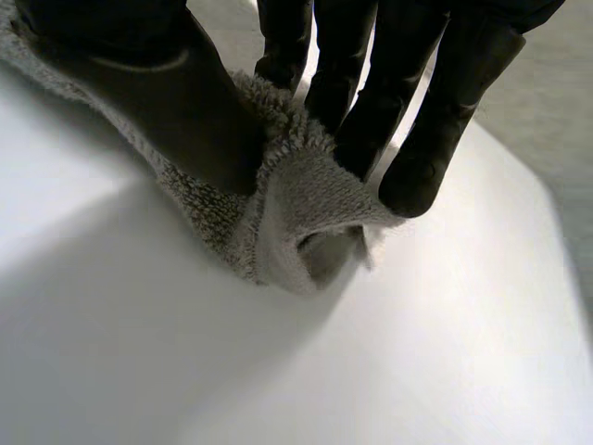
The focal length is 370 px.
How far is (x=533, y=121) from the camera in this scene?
1.799 ft

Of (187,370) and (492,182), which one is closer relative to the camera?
(187,370)

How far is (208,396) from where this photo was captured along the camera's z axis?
108 millimetres

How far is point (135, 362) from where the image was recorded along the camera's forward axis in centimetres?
10.1

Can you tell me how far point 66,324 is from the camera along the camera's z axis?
0.324 feet

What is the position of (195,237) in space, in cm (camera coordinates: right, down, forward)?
(-3.4, 0.6, 12.9)

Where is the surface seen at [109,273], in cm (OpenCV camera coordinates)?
(-5.6, 1.7, 11.1)

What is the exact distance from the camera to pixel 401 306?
0.180 m

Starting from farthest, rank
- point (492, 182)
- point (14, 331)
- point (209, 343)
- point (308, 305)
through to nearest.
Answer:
point (492, 182)
point (308, 305)
point (209, 343)
point (14, 331)

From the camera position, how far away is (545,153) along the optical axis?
0.560 m

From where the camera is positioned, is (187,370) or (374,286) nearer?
(187,370)

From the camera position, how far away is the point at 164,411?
9.8 cm

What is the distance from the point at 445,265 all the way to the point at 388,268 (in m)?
0.060

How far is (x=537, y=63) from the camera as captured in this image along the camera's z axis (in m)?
0.515

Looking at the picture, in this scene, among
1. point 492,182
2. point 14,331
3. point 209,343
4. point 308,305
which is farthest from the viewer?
point 492,182

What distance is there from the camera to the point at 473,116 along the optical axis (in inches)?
22.79

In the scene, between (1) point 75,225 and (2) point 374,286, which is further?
(2) point 374,286

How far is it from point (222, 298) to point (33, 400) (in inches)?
2.27

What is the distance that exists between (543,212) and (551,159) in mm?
141

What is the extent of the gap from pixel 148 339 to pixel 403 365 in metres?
0.109

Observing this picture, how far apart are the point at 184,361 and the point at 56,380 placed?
32 mm

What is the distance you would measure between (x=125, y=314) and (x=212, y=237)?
0.121 ft

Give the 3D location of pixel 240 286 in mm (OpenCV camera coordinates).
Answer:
(-19, 24, 133)
